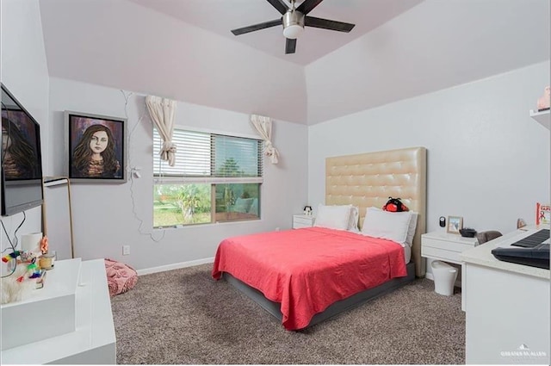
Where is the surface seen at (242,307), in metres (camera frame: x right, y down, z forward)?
(-0.32, 1.22, 2.51)

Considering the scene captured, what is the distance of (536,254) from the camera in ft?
3.39

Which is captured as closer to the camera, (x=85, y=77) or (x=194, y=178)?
(x=85, y=77)

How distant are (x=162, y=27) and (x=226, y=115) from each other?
1.51 metres

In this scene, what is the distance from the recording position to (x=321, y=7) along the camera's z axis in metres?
2.62

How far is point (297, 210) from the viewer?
16.6ft

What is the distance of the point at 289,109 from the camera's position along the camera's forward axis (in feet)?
15.3

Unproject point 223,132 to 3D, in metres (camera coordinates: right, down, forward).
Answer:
(-0.84, -0.81, 4.13)

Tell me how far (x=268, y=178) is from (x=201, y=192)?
1.20 meters

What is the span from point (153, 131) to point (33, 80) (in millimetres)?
1428

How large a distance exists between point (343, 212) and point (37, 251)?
3.41 meters

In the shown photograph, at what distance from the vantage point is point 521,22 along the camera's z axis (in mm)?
2361

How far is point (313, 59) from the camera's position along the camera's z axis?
3.83 m

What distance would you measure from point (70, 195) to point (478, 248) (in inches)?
148

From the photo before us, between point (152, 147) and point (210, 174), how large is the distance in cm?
93

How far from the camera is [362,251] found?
2.72 m

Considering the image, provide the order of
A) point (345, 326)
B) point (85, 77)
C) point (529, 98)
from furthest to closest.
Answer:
point (85, 77), point (529, 98), point (345, 326)

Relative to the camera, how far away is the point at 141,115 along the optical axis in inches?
137

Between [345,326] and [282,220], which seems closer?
[345,326]

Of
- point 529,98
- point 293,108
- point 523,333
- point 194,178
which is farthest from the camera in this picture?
point 293,108

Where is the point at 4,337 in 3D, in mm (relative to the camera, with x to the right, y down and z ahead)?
(-1046, 595, 995)

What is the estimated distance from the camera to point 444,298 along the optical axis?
2.72 m

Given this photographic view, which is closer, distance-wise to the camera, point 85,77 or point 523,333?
point 523,333
